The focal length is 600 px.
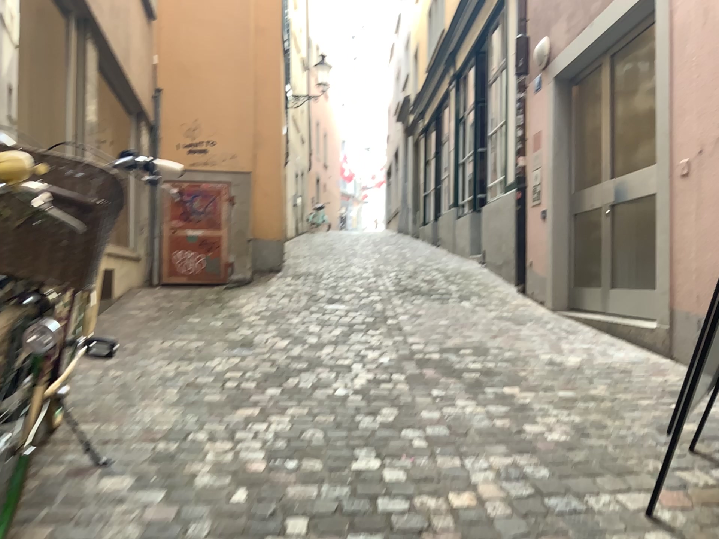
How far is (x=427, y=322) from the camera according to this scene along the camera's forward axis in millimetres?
4797

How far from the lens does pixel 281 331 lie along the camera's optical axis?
14.7ft

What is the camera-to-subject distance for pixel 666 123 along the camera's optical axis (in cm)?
374

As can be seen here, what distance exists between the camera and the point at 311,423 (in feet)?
8.48

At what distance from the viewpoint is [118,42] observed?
489 cm

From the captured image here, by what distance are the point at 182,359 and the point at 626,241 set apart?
127 inches

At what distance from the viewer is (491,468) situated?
2.16 m

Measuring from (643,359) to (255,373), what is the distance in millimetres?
2354

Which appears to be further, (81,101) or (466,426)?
(81,101)

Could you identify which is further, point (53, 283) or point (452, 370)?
point (452, 370)

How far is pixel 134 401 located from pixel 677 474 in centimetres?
226

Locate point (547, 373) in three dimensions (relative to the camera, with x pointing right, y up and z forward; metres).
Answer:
(1.10, -0.59, 3.41)

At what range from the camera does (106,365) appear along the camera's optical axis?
3400 mm

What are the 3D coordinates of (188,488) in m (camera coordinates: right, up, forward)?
(-0.54, -0.72, 1.97)

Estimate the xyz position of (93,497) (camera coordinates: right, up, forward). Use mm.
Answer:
(-823, -717, 1897)

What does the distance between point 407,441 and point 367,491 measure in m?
0.48

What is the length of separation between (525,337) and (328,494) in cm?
280

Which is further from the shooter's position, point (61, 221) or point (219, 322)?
point (219, 322)

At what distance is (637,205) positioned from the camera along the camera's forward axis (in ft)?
13.7

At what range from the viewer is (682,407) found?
194 cm

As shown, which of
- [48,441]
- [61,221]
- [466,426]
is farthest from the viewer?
[466,426]

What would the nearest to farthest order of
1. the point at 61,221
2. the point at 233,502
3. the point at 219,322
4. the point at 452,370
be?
the point at 61,221
the point at 233,502
the point at 452,370
the point at 219,322

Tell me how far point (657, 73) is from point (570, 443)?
8.89 feet
